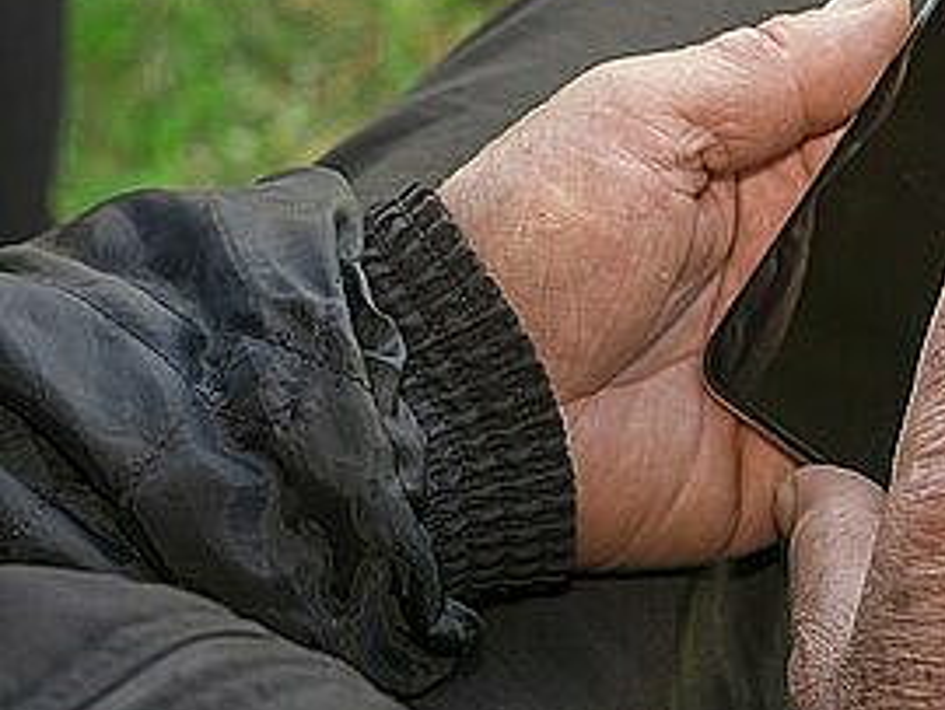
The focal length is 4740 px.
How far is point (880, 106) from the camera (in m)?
1.01
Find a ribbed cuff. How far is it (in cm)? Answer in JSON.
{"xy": [474, 407], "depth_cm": 93.2}
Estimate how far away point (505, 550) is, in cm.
93.8
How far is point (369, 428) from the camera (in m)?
0.90
